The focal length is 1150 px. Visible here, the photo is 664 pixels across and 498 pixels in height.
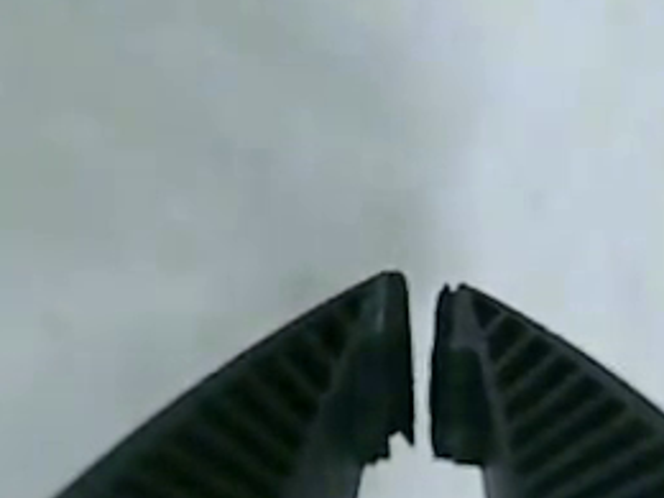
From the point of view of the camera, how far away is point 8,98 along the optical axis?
0.131 meters

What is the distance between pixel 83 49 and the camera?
128 millimetres

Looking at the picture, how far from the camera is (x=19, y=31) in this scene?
0.416 feet

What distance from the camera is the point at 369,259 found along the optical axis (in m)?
0.139

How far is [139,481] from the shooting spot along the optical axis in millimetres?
98
